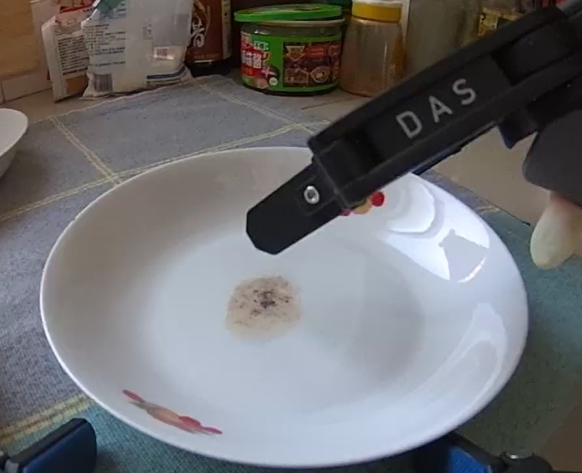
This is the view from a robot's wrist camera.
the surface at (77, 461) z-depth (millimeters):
113
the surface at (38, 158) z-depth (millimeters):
326
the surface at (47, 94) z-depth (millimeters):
482
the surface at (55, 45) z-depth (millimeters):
427
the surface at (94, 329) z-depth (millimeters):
159
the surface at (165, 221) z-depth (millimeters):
223
